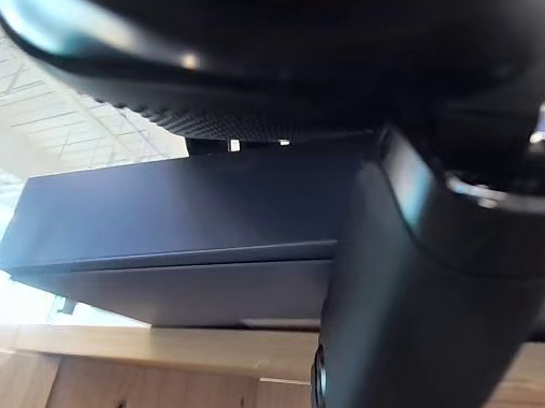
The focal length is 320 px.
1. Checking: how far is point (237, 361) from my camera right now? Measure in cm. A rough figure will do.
About 14 cm from the camera.
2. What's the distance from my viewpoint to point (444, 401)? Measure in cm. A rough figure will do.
Around 5 cm.
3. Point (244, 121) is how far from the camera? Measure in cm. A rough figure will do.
Looks like 6 cm.
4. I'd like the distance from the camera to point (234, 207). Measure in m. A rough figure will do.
The camera is 0.09 m from point (234, 207).
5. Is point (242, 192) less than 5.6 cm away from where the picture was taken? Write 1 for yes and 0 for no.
0
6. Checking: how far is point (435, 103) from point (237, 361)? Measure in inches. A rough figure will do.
Around 5 in.
